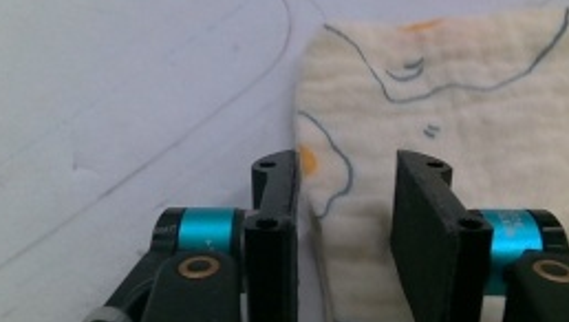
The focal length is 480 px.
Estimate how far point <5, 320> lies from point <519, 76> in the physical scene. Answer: 14.2 centimeters
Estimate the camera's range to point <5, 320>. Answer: 10.6 centimeters
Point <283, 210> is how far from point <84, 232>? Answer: 6.1 centimeters
